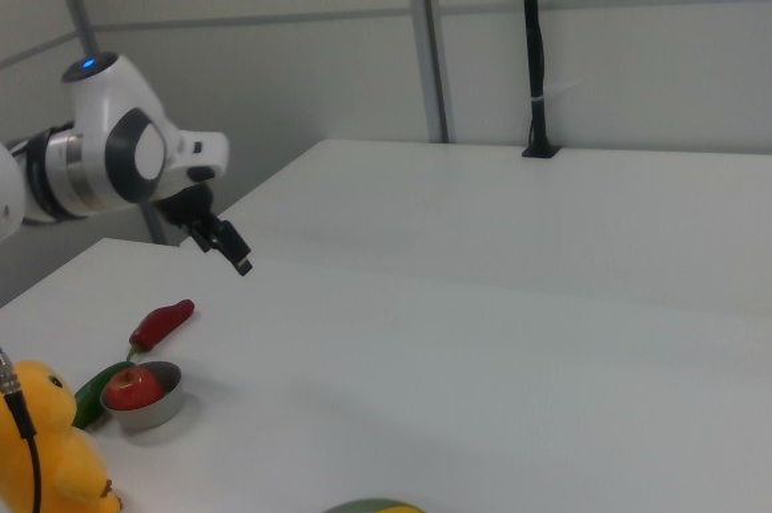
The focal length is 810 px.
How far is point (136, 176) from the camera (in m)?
0.895
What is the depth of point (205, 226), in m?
1.084
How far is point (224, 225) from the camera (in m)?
1.072
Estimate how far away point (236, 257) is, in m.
1.099
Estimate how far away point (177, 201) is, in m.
1.042
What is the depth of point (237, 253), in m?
1.104
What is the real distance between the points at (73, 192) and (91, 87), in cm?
11.8
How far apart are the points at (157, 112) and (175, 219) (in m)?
0.155
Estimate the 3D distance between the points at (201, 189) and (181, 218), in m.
0.047
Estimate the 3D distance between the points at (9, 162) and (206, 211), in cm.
38.7
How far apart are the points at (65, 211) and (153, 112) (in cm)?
15.6
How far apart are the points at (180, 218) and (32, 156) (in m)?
0.209
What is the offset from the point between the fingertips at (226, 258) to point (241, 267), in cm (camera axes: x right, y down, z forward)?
3.2, 1.7, -4.8
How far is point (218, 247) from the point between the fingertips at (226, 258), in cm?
7.6
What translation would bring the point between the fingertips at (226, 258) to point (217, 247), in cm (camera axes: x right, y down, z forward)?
0.6, -0.9, -7.6
